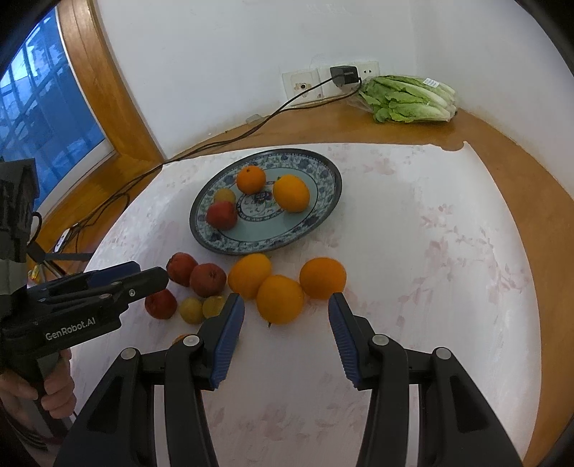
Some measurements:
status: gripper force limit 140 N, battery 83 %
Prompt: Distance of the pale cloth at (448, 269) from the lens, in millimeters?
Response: 148

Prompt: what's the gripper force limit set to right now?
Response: The gripper force limit is 140 N.

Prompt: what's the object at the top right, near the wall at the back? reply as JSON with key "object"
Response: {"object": "leafy green vegetable"}

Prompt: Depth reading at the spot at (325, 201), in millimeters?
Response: 217

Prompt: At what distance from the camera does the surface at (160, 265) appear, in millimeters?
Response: 228

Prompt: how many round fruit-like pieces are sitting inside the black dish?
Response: There are four pieces in the black dish.

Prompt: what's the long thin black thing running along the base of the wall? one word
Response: cable

